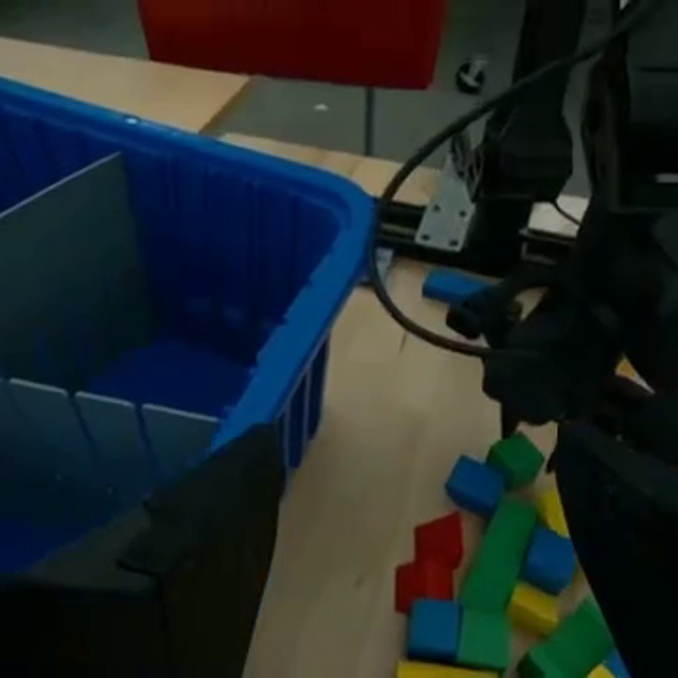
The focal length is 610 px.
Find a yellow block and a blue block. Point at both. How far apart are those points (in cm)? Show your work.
Yellow block: pixel (532, 605), depth: about 39.6 cm
Blue block: pixel (477, 481), depth: about 45.7 cm
Offset across the image: about 7.3 cm
Depth offset = 45.7 - 39.6 = 6.1 cm
Distance = sqrt(offset across the image^2 + depth offset^2) = sqrt(7.3^2 + 6.1^2) = 9.5 cm
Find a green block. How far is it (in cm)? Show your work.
Pixel: (515, 454)
Edge pixels: (497, 442), (534, 479)
Apparent span = sqrt((534 - 497)^2 + (479 - 442)^2) = 52 px
Real span: about 4.0 cm
Distance = focal length * real span / apparent span = 610 * 4.0 / 52 = 46.9 cm
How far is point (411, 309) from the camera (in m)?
0.598
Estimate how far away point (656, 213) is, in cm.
31.3
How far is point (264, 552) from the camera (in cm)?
9.3
